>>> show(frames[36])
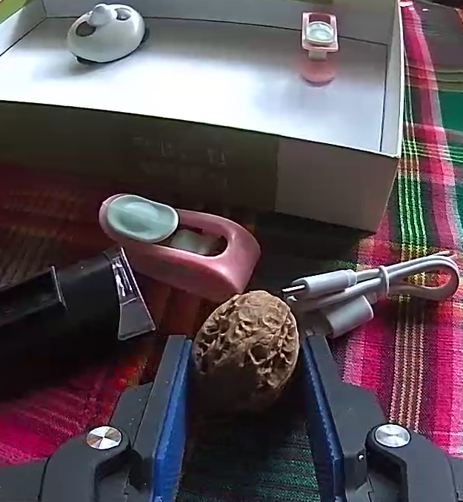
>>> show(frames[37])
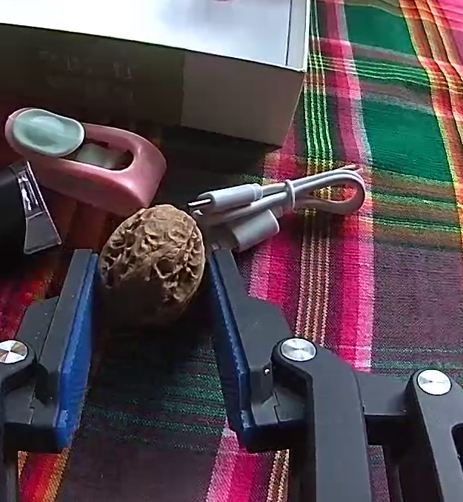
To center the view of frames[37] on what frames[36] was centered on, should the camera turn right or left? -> left
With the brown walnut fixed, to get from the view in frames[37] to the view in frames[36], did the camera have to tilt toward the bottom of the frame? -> no
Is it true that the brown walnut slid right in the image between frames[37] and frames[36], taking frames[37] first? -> yes
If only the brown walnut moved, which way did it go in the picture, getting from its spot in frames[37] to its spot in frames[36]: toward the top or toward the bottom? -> toward the bottom
